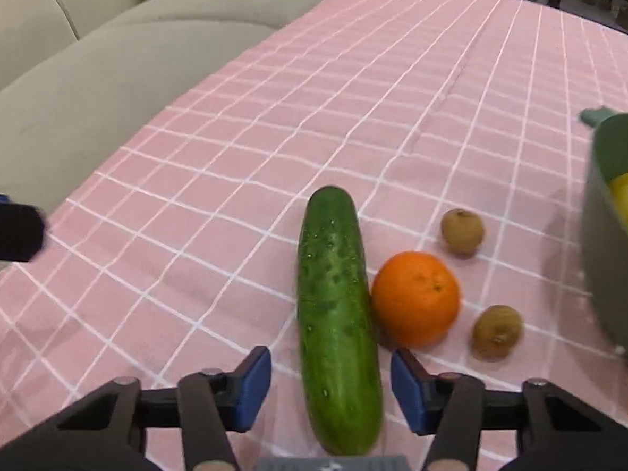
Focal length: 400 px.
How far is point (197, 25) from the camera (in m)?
0.62
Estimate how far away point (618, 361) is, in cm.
18.5
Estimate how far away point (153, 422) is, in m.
0.09
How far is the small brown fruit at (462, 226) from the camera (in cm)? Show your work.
Actual size ≈ 2.7 cm
Edges: (454, 253), (468, 210)
Size in pixels = √((468 - 454)² + (253 - 210)²) = 45 px
Distance = focal length · actual size / size in pixels = 400 · 2.7 / 45 = 24.0 cm
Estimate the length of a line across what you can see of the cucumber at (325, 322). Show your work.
Actual size ≈ 3.5 cm
Edges: (298, 325), (372, 317)
Size in pixels = √((372 - 298)² + (325 - 317)²) = 74 px
